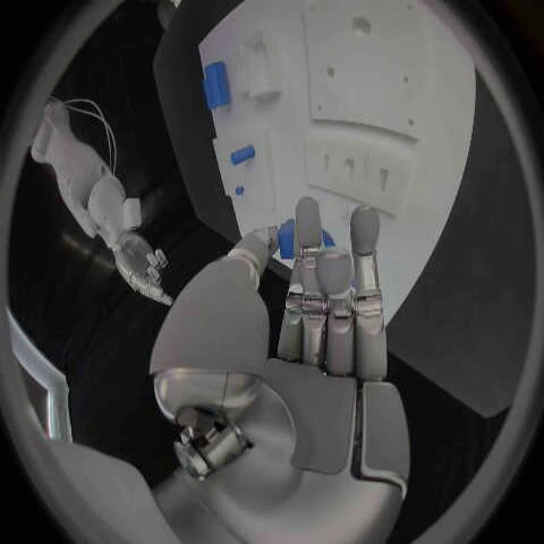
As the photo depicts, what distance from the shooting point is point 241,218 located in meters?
0.326

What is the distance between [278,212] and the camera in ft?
0.809

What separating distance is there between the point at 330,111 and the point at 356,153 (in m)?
0.043

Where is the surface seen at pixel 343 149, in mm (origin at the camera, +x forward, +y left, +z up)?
(129, -71, 101)

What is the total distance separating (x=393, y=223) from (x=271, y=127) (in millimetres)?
179

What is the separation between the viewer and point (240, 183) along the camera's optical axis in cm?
26.7

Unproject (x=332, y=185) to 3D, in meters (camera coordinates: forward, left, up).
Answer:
(0.162, -0.067, 0.081)

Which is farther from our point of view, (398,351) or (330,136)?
(398,351)

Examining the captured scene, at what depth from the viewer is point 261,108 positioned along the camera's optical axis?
0.535ft

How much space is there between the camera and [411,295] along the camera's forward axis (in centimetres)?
16.4

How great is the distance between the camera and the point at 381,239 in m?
0.158

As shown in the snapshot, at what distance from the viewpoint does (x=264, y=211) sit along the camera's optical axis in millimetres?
264

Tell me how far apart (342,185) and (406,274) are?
0.121 meters

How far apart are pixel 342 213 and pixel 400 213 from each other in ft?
0.227

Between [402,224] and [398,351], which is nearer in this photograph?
[402,224]

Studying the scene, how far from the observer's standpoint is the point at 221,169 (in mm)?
283

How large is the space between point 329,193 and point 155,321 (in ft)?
3.298

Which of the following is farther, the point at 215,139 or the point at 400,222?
the point at 215,139

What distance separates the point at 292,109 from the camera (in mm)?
142

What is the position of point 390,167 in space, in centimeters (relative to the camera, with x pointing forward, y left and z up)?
(10.8, -10.9, 7.9)

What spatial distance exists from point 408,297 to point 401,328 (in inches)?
2.31
